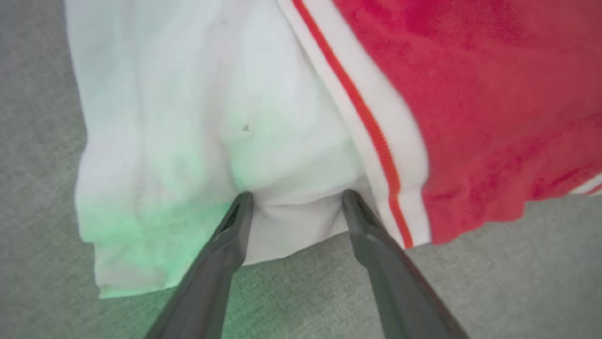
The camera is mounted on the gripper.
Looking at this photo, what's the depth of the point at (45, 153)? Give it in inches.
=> 3.4 inches
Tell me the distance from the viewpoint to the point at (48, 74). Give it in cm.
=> 8.4 centimetres
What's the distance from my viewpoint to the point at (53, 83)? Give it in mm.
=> 84 millimetres
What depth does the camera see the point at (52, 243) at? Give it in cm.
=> 8.7 centimetres
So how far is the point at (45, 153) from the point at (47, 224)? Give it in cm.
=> 2.8 centimetres
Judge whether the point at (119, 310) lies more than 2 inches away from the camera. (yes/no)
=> yes
